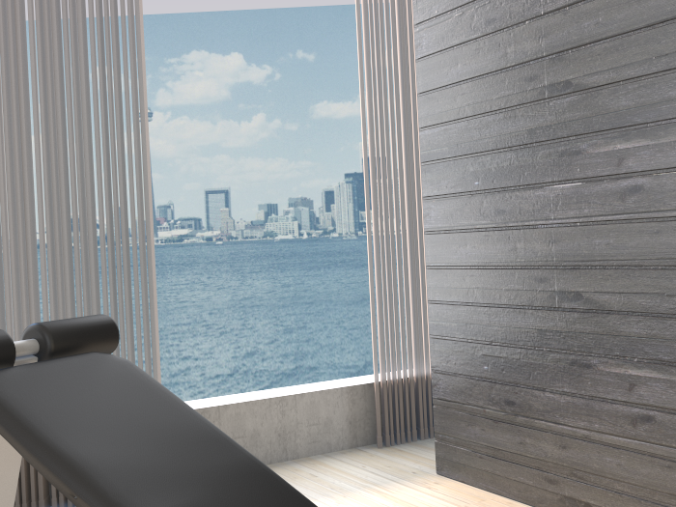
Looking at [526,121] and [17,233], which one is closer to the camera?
[526,121]

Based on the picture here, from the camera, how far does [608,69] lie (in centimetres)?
238

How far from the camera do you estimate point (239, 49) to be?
32167 millimetres

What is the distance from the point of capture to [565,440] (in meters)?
2.59

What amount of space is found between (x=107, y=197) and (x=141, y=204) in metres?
0.13

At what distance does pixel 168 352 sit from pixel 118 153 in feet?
98.7

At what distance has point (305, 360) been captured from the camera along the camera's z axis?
32.4 meters

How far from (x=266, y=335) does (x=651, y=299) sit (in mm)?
30392

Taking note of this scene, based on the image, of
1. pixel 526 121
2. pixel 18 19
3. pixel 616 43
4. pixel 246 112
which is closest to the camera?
pixel 616 43

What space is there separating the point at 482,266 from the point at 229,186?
2983 cm

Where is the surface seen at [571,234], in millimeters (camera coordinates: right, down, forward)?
(685, -57, 2527)

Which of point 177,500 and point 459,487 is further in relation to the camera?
point 459,487

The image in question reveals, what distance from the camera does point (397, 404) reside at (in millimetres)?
3620

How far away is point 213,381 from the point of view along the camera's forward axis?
32335mm

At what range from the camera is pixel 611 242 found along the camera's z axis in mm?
2400

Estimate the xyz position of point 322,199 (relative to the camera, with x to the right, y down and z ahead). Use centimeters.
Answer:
(-60, -204, 3230)

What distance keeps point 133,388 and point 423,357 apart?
7.64 feet

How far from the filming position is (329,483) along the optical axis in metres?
3.09

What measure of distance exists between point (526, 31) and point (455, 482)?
61.1 inches

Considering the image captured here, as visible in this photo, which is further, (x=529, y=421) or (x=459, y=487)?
(x=459, y=487)

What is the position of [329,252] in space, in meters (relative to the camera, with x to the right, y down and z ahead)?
(-0.31, -0.04, 32.34)

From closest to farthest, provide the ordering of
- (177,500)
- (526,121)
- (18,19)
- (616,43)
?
(177,500) < (616,43) < (526,121) < (18,19)

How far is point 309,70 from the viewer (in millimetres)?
32246
